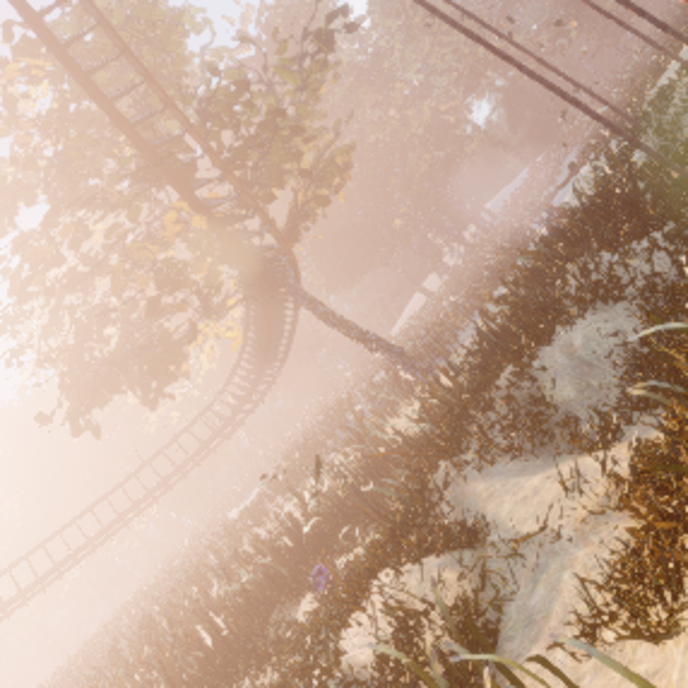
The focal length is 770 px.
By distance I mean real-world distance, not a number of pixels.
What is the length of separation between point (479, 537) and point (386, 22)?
73.4 m

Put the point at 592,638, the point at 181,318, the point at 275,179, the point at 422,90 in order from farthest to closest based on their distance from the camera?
1. the point at 422,90
2. the point at 181,318
3. the point at 275,179
4. the point at 592,638

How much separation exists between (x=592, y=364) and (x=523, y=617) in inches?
184

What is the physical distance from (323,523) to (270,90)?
49.7 feet

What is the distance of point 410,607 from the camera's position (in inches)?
391

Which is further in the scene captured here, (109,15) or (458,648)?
(109,15)

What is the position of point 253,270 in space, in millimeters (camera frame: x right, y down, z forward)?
(-3035, -2626, 25848)

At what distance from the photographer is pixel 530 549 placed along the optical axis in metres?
9.63

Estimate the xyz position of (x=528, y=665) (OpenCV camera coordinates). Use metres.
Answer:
(1.79, 3.03, 8.07)

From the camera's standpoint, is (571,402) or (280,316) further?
(280,316)

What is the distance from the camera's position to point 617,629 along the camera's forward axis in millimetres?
7278

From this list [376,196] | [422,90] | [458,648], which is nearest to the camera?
[458,648]

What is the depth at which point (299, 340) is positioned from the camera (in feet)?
228

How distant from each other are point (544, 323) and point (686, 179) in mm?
4328

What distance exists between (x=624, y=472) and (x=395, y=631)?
330 centimetres

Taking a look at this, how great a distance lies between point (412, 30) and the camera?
75.6 m

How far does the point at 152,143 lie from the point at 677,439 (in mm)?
17118

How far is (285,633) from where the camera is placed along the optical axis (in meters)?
16.0

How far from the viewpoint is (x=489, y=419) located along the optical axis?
42.4 feet

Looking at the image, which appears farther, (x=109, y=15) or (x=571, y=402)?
(x=109, y=15)

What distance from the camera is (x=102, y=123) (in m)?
25.4

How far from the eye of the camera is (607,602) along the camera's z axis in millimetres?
7470

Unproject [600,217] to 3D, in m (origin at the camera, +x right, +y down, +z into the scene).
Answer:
(5.32, -2.70, 15.74)
